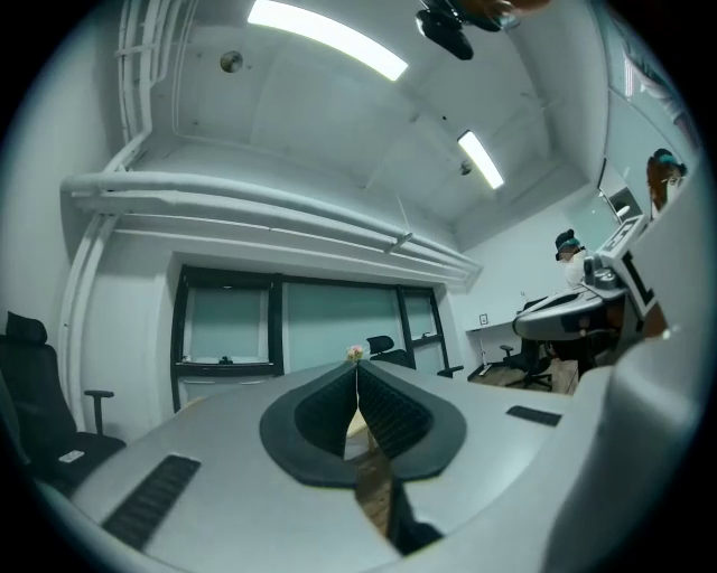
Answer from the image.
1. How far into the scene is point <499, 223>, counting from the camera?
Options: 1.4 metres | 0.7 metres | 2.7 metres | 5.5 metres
2.7 metres
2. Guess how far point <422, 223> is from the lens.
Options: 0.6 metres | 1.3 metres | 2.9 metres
2.9 metres
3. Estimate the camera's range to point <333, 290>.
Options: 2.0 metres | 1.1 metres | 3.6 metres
2.0 metres
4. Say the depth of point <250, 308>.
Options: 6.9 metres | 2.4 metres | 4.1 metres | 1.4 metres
1.4 metres
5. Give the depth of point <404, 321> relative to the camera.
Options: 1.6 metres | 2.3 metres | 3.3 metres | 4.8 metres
2.3 metres
